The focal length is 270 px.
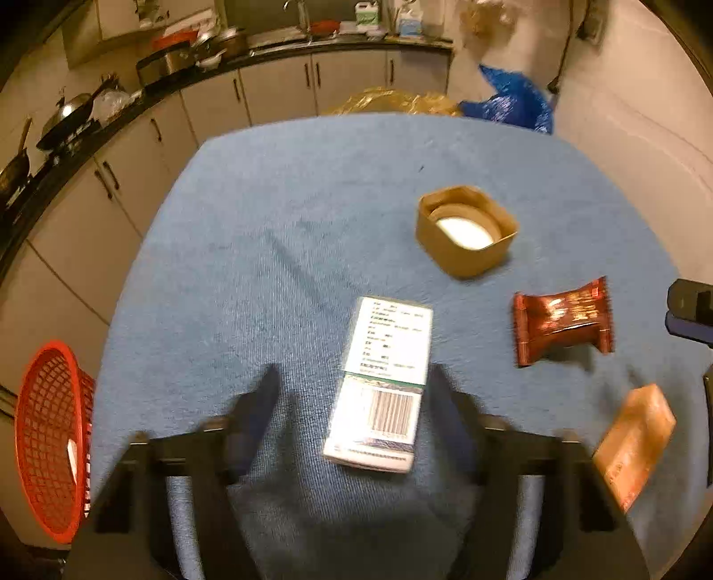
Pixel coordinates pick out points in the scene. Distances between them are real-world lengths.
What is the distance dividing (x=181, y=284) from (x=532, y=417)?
252 mm

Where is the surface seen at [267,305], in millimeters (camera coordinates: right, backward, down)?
(-55, -167, 6)

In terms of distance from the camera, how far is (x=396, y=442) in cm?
8.8

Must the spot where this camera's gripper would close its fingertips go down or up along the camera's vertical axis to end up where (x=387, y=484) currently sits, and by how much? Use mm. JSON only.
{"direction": "down", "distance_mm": 55}

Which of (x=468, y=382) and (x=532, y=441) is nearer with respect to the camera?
(x=532, y=441)

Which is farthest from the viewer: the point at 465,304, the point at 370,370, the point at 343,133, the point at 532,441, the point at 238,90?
the point at 238,90

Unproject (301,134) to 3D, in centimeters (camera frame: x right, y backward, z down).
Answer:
(-6.9, -31.2, -21.5)

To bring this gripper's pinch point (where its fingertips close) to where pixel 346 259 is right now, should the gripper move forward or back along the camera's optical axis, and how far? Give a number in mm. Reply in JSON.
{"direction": "forward", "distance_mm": 56}

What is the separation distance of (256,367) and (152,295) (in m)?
0.116

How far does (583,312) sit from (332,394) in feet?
0.495

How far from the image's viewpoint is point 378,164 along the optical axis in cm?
25.8

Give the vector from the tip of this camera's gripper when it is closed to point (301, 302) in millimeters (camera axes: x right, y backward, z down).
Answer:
(-33, -37, -31)

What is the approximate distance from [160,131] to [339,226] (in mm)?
1316

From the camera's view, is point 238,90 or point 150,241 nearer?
point 150,241

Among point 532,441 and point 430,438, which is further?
point 430,438

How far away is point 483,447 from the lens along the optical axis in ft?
0.220

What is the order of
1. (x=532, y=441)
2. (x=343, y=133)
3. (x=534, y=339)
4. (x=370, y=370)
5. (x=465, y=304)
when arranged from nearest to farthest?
(x=532, y=441) → (x=370, y=370) → (x=534, y=339) → (x=465, y=304) → (x=343, y=133)

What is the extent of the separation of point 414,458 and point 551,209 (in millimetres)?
269

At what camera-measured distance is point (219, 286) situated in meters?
0.176

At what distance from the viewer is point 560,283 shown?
171 millimetres

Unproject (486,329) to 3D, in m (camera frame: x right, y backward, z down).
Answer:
(0.081, -0.153, 0.020)

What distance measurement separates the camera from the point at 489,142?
304 millimetres

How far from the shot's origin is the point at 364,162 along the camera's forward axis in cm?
26.1

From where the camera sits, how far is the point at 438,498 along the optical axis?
4.02 inches

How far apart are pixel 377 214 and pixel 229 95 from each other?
1.436 metres

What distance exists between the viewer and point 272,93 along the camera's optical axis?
1067 millimetres

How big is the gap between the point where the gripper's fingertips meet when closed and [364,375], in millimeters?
27
